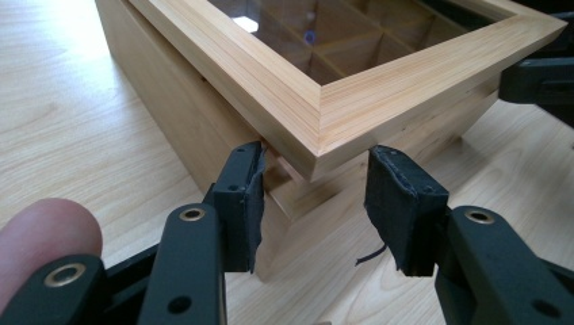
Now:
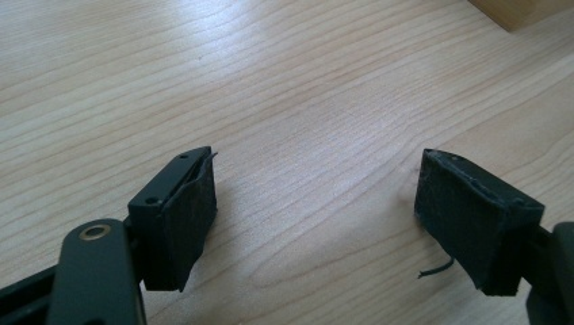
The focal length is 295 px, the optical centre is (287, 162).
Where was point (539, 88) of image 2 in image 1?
out of view
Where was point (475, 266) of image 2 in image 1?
on the gripper
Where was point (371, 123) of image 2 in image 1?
out of view
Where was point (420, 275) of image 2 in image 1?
moved
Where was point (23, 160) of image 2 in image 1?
out of view
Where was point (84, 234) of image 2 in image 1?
on the gripper
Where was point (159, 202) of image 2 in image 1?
on the gripper
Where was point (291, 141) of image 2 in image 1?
out of view
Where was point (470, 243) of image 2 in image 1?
on the gripper
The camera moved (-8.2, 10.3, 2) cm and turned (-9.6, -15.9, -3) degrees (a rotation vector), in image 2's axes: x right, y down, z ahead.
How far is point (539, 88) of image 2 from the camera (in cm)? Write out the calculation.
In image 1: out of view, so can't triangulate
Depth ≈ 13.1 cm
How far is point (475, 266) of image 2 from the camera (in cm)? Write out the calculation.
In image 1: it moves with the camera, so can't triangulate
Depth ≈ 6.9 cm
